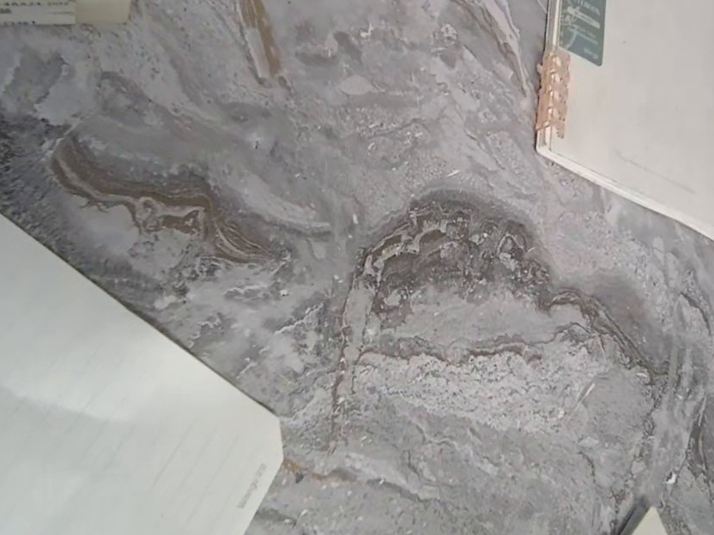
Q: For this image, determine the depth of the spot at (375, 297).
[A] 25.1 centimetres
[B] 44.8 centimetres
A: [A]
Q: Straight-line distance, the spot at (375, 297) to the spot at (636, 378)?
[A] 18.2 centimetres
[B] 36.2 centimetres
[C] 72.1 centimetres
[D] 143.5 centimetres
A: [A]
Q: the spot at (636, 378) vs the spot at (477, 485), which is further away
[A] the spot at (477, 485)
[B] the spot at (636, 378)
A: [B]
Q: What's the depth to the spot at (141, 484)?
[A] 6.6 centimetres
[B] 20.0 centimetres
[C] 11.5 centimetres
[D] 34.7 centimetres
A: [B]
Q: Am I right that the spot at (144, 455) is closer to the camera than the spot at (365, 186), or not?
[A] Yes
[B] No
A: [A]
